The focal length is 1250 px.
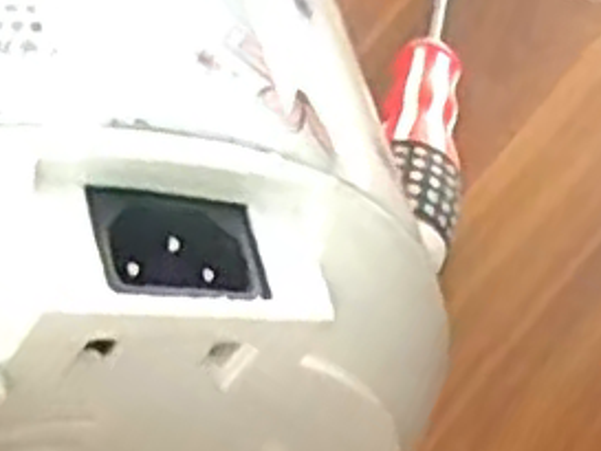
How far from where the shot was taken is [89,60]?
21.3 cm

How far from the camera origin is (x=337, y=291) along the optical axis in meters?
0.223

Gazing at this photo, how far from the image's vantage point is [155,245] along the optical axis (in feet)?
0.693

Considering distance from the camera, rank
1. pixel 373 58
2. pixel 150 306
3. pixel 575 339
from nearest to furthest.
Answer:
1. pixel 150 306
2. pixel 575 339
3. pixel 373 58

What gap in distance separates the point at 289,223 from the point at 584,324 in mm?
213

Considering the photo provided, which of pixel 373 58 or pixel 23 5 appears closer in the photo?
pixel 23 5

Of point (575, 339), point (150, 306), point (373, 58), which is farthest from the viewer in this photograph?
point (373, 58)

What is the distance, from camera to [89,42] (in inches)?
8.49

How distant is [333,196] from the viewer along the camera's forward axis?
230 mm

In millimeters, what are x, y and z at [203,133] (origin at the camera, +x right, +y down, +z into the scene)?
(-16, -16, 214)

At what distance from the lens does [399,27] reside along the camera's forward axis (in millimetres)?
538

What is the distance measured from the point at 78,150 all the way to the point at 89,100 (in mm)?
10

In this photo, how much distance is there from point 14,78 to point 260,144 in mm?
42

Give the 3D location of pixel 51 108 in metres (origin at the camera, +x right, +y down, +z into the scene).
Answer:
(-0.039, -0.018, 0.204)

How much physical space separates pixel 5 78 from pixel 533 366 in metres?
0.243

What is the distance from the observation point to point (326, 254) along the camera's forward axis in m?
0.224

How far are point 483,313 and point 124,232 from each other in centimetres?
22.7

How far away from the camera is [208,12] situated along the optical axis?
0.775 ft

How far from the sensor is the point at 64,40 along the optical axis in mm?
214

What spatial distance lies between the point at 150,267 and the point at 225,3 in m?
0.061

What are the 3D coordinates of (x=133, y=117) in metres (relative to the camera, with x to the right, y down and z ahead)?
(-0.027, -0.018, 0.209)

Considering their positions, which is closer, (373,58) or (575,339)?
(575,339)

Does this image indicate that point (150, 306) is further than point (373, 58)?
No
